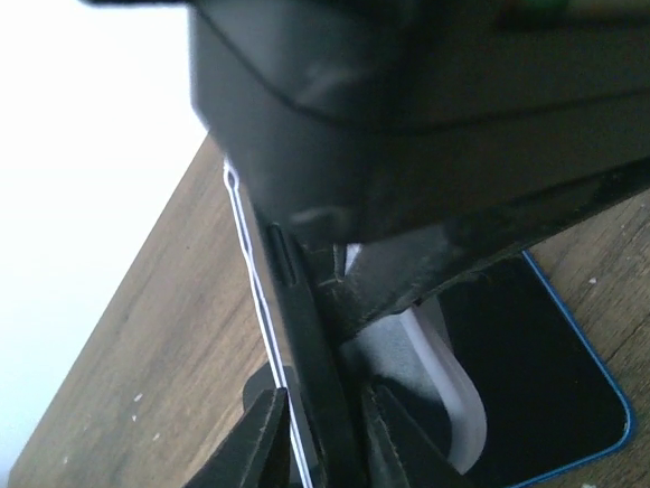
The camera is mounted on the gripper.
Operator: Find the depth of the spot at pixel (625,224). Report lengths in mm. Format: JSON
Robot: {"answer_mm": 163}
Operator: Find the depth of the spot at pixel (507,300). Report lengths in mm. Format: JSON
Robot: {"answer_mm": 178}
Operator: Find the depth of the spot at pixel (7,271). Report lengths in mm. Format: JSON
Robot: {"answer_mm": 543}
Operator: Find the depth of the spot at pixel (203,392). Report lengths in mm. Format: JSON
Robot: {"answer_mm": 338}
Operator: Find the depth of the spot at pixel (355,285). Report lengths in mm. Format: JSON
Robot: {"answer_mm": 80}
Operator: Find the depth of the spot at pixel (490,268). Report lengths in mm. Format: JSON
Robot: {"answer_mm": 188}
